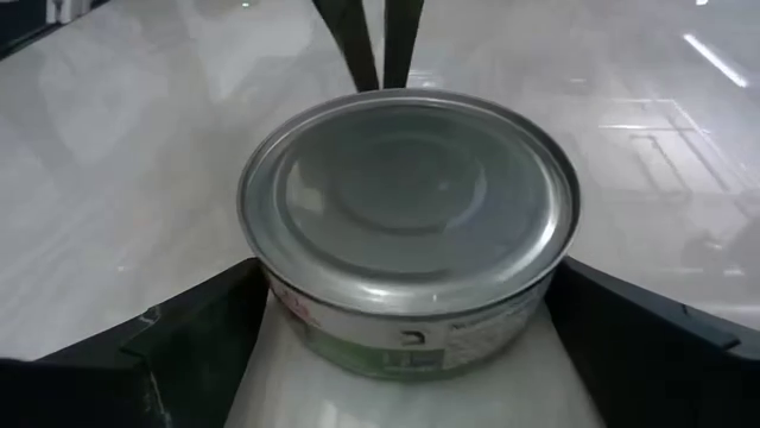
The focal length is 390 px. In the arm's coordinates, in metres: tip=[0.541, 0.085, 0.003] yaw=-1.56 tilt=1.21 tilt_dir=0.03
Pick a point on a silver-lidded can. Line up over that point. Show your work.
Silver-lidded can: at (409, 214)
Spot straight below the gripper: (414, 278)
Error right in the picture ≈ -0.002 m
Error up in the picture ≈ -0.001 m
Picture right, in the arm's axes = (cos(yaw), sin(yaw)) = (cos(-1.56), sin(-1.56)) = (0.011, -1.000)
Picture up, in the arm's axes = (-sin(yaw), cos(yaw)) = (1.000, 0.011)
Move = error right × picture right + error up × picture up = -0.002 × (0.011, -1.000) + (-0.001) × (1.000, 0.011) = (-0.001, 0.002) m
Target = tip + move = (0.541, 0.085) + (-0.001, 0.002) = (0.540, 0.087) m
Length of the move = √((-0.001)² + 0.002²) = 0.002 m
Lined up to begin with (within 0.02 m)? 0.002 < 0.02, so yes
